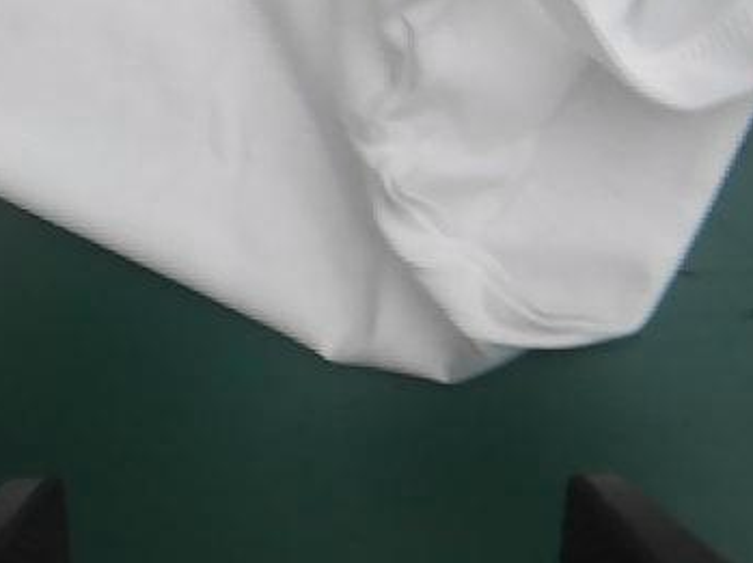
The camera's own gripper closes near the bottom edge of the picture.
(1) Report fingertip-to-cloth near (x=406, y=76) range. [cm] Use a full sentence.
Solution: The straight-line distance between the gripper tips and the cloth near (x=406, y=76) is 18.2cm.
